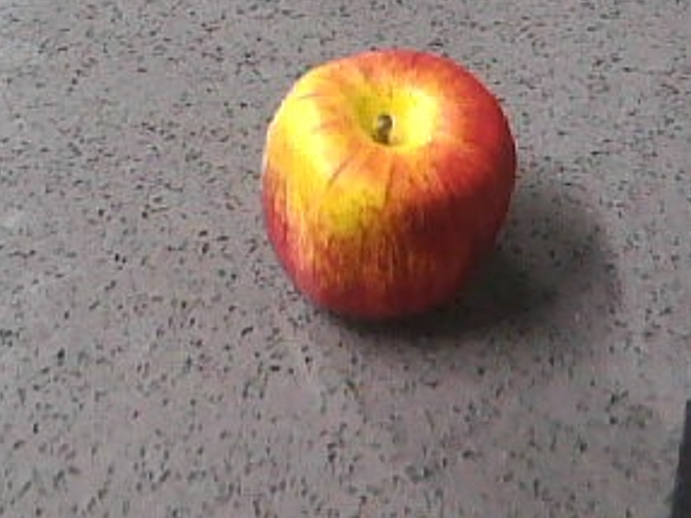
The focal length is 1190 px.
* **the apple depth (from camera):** 31 centimetres.
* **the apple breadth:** 7 centimetres.
